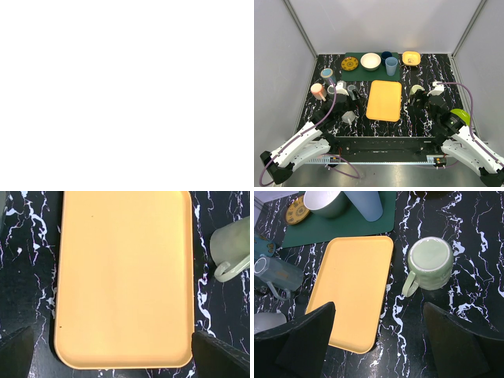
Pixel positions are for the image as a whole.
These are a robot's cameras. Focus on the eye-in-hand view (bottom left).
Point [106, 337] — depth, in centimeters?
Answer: 35.3 cm.
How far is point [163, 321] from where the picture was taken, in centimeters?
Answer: 40.6 cm.
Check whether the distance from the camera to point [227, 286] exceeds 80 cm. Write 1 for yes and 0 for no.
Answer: 0
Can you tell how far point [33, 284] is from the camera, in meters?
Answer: 0.320 m.
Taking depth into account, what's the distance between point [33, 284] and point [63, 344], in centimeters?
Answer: 8.0 cm.
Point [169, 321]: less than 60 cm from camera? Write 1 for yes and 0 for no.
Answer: 1
